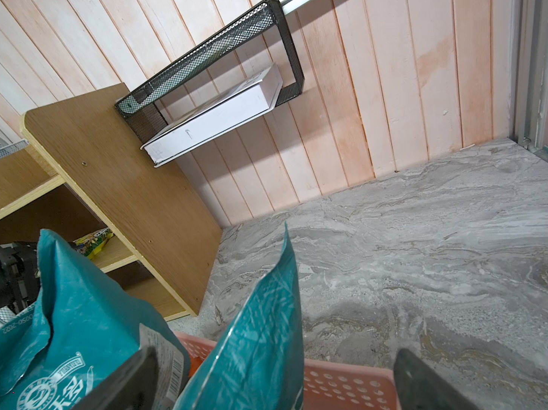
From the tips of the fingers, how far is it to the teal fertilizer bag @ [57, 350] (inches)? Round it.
The teal fertilizer bag @ [57, 350] lies roughly 8in from the fingertips.
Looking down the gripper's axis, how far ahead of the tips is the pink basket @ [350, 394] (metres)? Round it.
The along-axis distance from the fingertips to the pink basket @ [350, 394] works out to 0.09m.
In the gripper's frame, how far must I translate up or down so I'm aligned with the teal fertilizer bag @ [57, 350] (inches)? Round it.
The TCP, moving up or down in the gripper frame to center on the teal fertilizer bag @ [57, 350], needs to go 4in down.
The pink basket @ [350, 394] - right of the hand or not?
yes
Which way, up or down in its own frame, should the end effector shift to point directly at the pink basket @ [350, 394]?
In the gripper's frame, the vertical direction toward the pink basket @ [350, 394] is down.
